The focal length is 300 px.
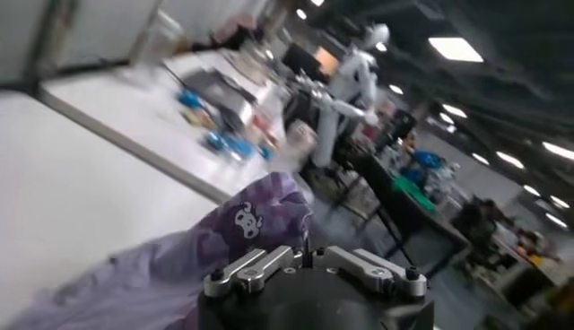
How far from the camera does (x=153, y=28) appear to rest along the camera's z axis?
0.773 meters

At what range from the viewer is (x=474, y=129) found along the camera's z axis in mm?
5460

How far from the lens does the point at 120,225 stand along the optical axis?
400mm

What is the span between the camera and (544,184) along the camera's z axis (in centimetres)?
504.7

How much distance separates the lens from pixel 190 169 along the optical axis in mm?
616

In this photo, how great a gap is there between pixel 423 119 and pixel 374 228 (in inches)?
122.71

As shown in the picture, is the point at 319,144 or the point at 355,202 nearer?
the point at 319,144

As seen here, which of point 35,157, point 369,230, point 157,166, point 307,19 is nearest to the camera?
point 35,157

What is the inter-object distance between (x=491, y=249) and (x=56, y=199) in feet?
15.397

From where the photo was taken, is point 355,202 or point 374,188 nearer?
point 374,188

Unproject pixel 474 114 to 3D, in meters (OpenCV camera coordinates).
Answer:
(3.452, -0.998, 5.445)

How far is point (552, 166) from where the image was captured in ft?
16.291

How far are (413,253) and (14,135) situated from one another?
252.8 centimetres

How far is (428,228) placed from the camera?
2202 millimetres

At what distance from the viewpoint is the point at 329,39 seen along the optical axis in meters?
5.569

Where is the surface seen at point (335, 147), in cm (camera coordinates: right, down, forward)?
(60.4, -26.7, 387.1)

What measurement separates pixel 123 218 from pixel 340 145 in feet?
11.696
